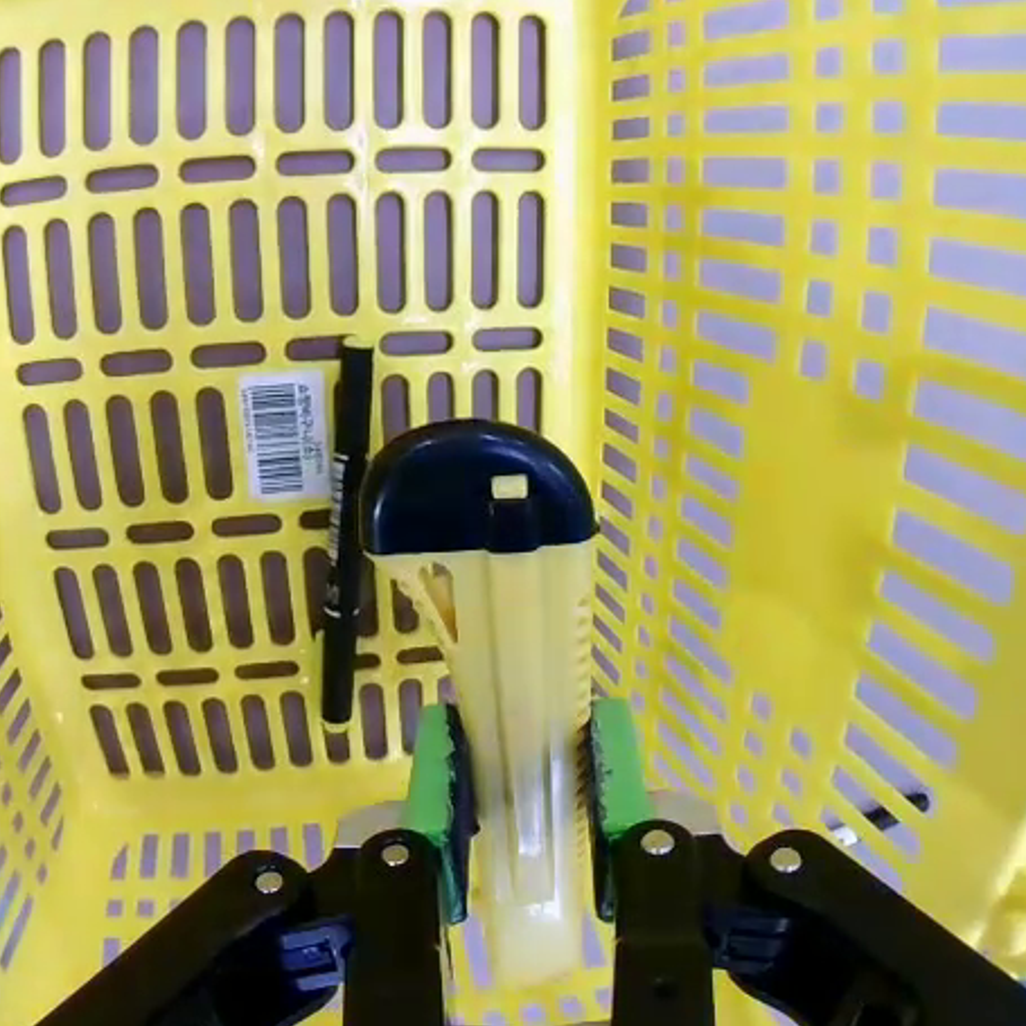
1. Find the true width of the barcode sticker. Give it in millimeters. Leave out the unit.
25
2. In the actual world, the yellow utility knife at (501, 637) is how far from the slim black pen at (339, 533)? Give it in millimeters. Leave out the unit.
132
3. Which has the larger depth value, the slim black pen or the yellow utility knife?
slim black pen
